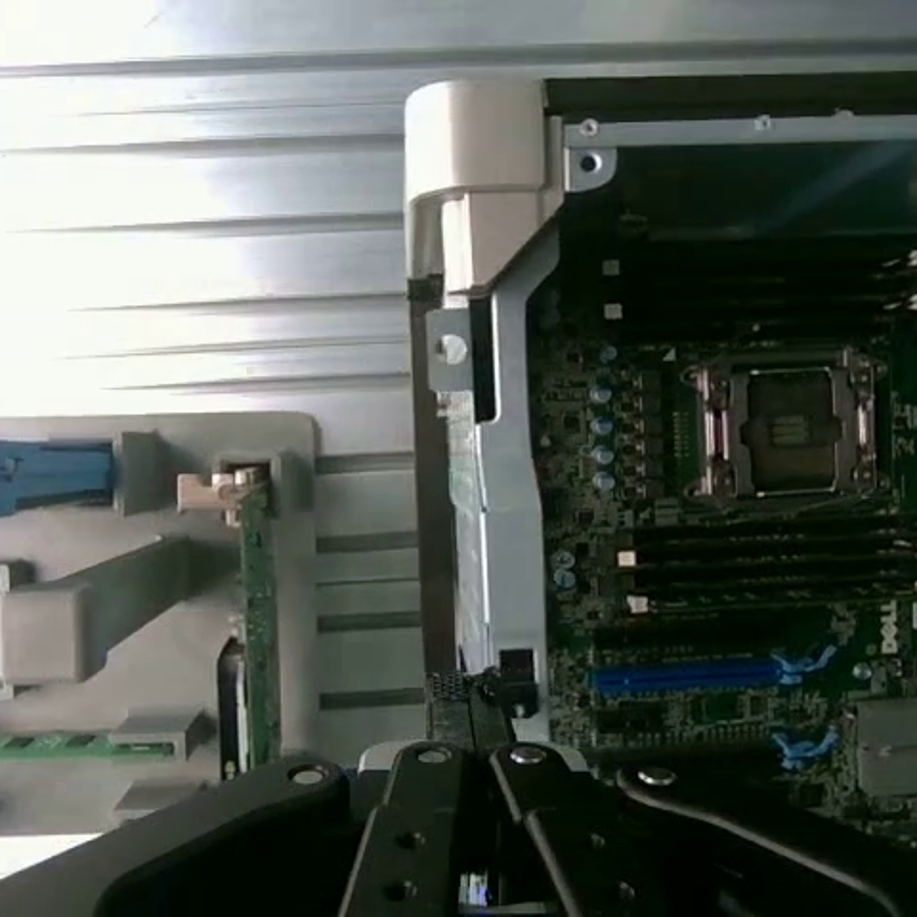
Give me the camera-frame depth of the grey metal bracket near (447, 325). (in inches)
9

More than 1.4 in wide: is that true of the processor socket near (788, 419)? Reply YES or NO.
YES

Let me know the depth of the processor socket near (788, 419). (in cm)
36

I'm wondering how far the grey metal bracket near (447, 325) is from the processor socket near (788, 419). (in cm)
22

